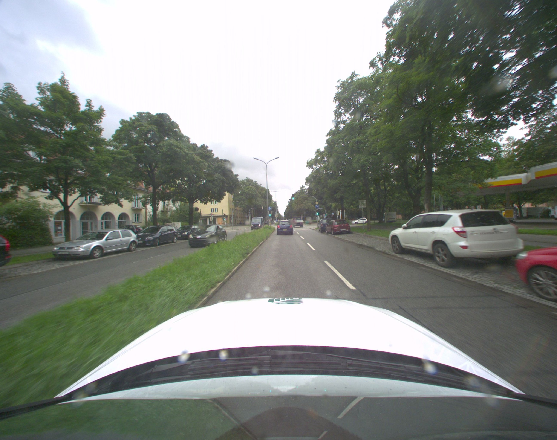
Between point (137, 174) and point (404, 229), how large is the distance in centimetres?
2006

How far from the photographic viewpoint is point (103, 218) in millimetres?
31271

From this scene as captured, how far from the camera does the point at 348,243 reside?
12971mm

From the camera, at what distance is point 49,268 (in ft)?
28.4

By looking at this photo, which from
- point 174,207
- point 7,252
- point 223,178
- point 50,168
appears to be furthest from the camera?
point 174,207

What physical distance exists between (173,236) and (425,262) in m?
18.4

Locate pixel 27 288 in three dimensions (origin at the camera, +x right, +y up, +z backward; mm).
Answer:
(-6817, -1853, -5575)

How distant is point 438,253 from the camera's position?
6424 millimetres

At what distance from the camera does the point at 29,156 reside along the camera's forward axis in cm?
1053

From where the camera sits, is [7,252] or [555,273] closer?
[555,273]

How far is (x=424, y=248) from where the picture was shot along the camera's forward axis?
280 inches

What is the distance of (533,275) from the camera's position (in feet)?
13.0

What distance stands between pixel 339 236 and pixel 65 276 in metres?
16.4

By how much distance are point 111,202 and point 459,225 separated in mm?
35654

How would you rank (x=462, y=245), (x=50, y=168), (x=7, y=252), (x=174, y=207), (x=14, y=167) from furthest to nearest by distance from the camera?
(x=174, y=207)
(x=50, y=168)
(x=14, y=167)
(x=7, y=252)
(x=462, y=245)

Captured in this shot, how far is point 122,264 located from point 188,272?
5.74 m

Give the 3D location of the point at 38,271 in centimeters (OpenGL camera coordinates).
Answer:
(-957, -205, -818)

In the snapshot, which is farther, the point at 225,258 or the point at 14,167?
the point at 14,167

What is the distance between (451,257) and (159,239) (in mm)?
17615

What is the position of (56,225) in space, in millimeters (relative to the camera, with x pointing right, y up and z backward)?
(-23319, -676, -21489)

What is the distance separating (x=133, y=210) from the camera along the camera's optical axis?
31.8 meters

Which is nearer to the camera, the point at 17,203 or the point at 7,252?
the point at 7,252

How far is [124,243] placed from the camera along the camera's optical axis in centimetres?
1273
